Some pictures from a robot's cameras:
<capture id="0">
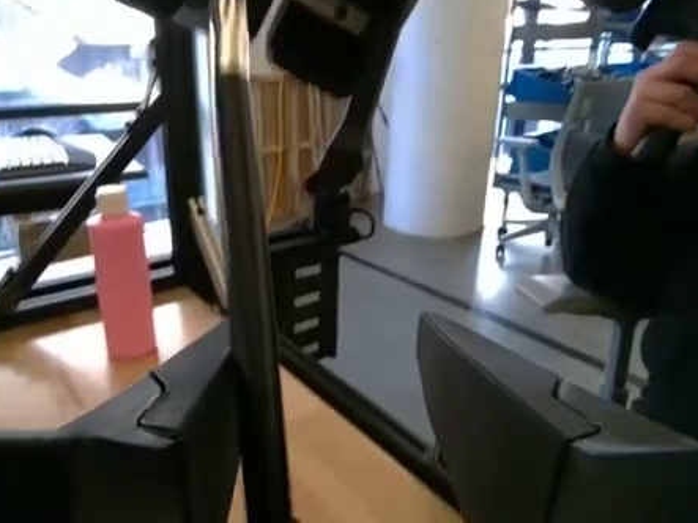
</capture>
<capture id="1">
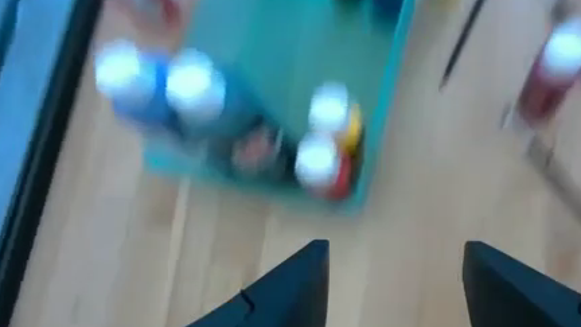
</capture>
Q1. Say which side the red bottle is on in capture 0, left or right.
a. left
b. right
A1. a

